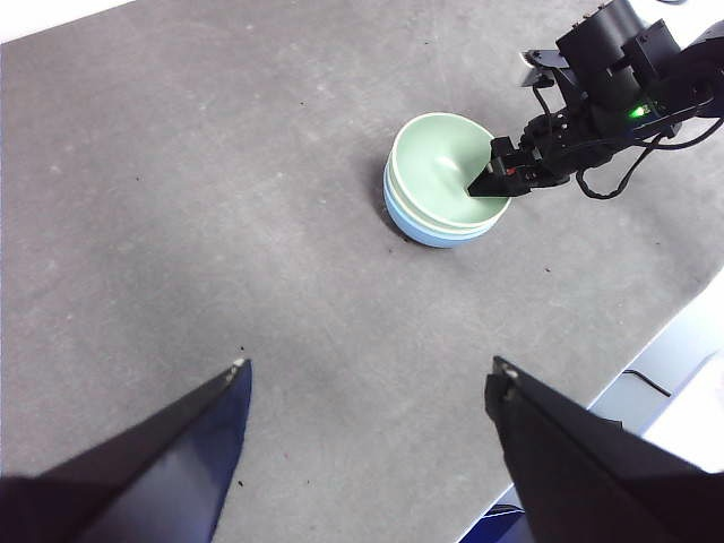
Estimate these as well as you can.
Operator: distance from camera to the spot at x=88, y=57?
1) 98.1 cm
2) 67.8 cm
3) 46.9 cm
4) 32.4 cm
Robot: 2
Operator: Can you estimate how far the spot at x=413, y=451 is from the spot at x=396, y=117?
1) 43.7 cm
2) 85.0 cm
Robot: 1
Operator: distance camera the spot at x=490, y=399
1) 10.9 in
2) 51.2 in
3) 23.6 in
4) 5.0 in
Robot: 4
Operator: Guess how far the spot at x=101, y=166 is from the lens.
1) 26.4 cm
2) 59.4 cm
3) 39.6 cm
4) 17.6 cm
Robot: 2
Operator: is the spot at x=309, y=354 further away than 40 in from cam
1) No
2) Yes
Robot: 1
